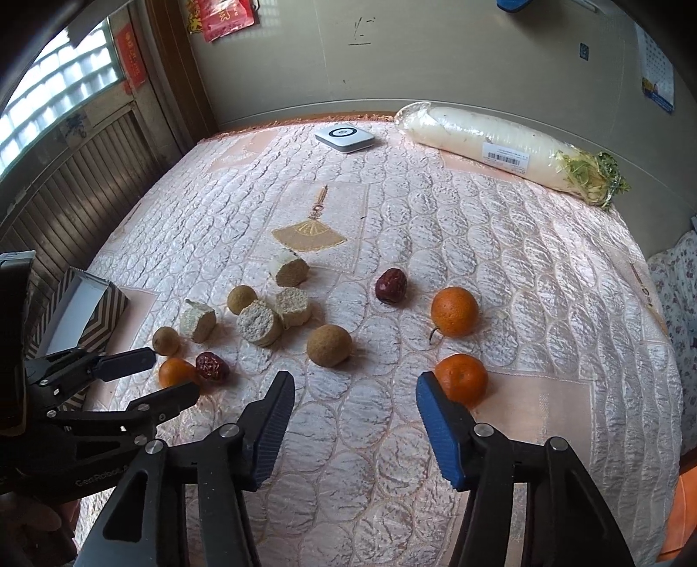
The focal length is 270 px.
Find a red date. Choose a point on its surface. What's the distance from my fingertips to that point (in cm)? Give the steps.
Where the fingertips would meet: pixel (352, 383), depth ≈ 12.9 cm
Red date: pixel (390, 286), depth ≈ 18.4 cm
Forward = object depth − fingertip depth = 18.4 − 12.9 = 5.5 cm
Right of the fingertips ≈ 2.7 cm
Down from the fingertips ≈ -5.3 cm
Total distance = √(forward² + right² + down²) = √(5.5² + 2.7² + (-5.3)²) = 8.1 cm
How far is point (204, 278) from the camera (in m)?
0.234
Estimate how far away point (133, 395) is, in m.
0.172
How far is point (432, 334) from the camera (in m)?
0.169
